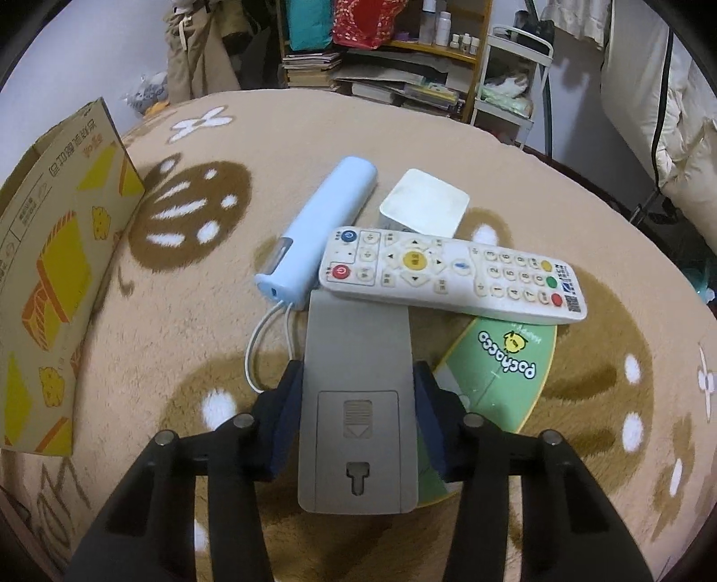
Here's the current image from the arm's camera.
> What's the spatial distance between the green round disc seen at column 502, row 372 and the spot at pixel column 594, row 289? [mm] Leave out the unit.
112
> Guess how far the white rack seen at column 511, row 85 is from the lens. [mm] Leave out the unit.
550
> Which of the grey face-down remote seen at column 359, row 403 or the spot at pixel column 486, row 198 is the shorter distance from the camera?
grey face-down remote seen at column 359, row 403
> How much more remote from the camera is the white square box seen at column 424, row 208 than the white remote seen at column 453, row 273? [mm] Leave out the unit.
31
